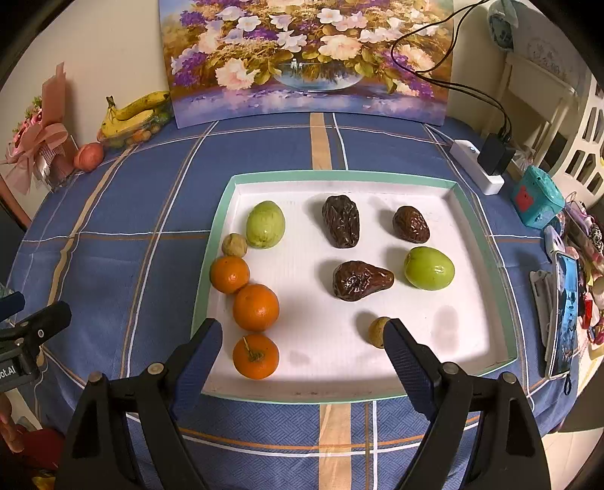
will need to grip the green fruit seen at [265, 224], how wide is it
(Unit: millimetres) 38 millimetres
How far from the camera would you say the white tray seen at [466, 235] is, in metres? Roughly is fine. 0.23 metres
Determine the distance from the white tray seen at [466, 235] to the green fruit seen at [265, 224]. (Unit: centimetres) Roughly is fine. 24 centimetres
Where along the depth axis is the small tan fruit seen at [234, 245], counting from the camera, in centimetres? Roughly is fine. 22 centimetres
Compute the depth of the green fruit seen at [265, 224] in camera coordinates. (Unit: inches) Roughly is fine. 8 inches
